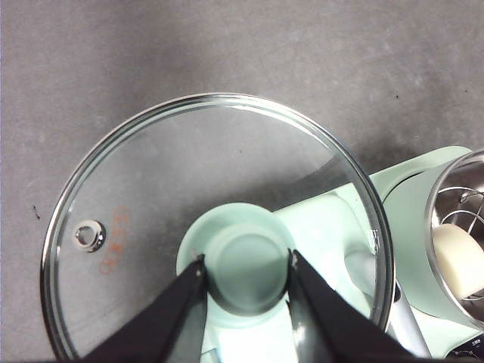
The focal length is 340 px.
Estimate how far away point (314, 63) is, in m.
0.451
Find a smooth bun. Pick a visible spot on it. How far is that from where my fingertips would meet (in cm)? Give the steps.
Where the fingertips would meet: at (250, 264), depth: about 12.3 cm
Smooth bun: at (459, 259), depth: about 28.7 cm
Forward = object depth - fingertip depth = 28.7 - 12.3 = 16.4 cm
Right of the fingertips: about 17.5 cm
Down from the fingertips: about 3.5 cm
Straight-line distance = sqrt(forward^2 + right^2 + down^2) = sqrt(16.4^2 + 17.5^2 + 3.5^2) = 24.2 cm
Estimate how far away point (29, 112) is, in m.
0.389
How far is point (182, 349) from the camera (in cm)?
8.8
